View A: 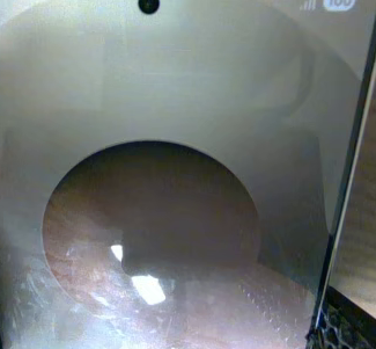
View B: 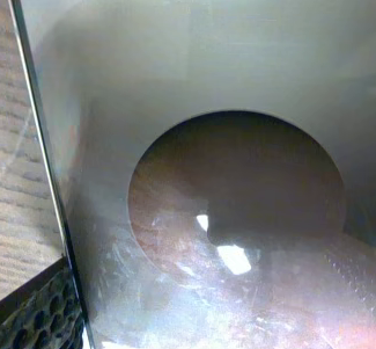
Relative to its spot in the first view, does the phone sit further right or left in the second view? Right.
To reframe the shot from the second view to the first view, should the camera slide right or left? Right.
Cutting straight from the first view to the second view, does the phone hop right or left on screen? Right.
